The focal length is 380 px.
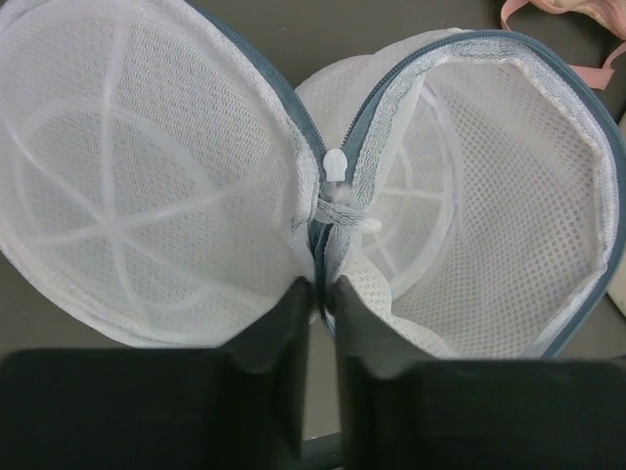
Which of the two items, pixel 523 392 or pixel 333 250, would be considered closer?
pixel 523 392

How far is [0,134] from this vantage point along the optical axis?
14.3 cm

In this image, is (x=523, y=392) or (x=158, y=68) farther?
(x=158, y=68)

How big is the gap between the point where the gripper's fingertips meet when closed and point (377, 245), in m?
0.125

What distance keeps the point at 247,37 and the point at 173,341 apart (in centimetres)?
17.8

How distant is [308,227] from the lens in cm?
12.9

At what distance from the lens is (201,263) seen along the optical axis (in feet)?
0.499

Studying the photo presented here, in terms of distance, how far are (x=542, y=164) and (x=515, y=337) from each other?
0.079 metres

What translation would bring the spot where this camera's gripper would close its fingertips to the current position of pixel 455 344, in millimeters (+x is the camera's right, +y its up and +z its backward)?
(70, -37, -48)

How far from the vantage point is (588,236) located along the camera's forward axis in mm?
155

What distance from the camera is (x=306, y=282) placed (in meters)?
0.137

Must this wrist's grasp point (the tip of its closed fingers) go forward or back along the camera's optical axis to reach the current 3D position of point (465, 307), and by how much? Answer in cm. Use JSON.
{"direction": "forward", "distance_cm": 5.5}

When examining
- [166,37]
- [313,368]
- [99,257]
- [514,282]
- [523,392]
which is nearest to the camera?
[523,392]

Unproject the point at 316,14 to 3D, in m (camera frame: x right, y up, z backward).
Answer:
(-0.001, 0.145, -0.249)

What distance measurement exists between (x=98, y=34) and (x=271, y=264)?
0.099m

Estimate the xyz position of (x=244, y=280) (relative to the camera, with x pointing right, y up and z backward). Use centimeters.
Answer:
(-2.9, -1.8, -15.2)

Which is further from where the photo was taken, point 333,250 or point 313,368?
point 313,368

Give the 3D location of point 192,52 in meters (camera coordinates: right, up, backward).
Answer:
(-0.041, 0.059, -0.122)

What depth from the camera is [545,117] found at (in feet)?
0.503

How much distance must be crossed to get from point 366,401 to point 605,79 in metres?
0.489

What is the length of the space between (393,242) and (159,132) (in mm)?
177

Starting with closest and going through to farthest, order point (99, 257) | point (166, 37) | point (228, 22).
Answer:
point (166, 37), point (99, 257), point (228, 22)

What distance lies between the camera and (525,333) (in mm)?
174

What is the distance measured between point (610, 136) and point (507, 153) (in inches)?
1.75

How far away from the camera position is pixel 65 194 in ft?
0.492

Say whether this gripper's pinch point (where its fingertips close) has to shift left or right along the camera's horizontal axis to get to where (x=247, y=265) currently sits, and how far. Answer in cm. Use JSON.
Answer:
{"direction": "left", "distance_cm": 2.8}

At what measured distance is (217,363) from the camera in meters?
0.039
